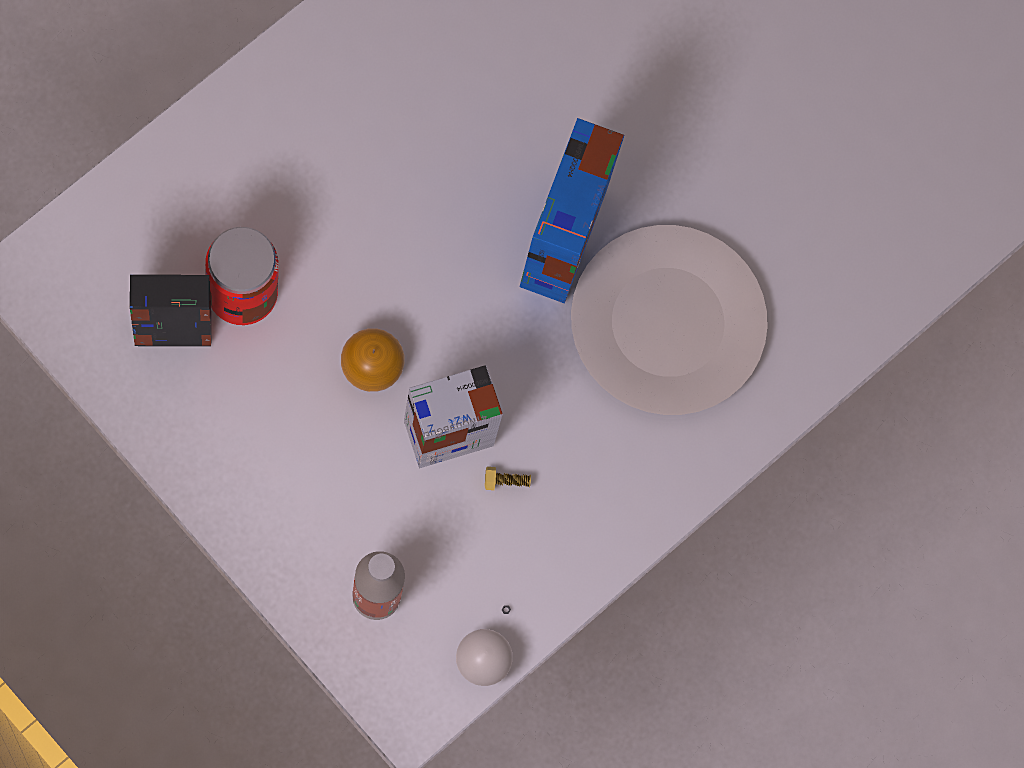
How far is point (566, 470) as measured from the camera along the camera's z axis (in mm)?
4122

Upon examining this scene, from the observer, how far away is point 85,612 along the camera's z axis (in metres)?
4.949

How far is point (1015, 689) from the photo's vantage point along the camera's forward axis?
16.465 ft

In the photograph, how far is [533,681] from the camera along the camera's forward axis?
16.307 feet

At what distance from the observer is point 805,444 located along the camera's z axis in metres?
5.089

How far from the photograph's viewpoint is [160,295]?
3.960 meters

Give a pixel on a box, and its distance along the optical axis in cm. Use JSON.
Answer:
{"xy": [452, 416], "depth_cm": 396.2}

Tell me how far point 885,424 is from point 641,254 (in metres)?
1.026

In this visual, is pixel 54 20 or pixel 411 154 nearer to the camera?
pixel 411 154

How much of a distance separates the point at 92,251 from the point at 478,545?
0.589 m

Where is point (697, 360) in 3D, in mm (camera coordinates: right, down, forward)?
(225, -29, 4164)

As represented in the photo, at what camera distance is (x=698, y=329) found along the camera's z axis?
4.174 meters

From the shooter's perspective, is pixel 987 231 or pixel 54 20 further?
pixel 54 20

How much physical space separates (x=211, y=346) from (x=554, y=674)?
1055mm

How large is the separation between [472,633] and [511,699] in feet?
3.157

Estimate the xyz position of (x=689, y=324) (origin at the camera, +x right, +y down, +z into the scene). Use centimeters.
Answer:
(21.6, -7.2, 417.4)

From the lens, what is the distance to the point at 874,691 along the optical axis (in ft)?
16.413

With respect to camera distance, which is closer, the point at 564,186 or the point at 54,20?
the point at 564,186
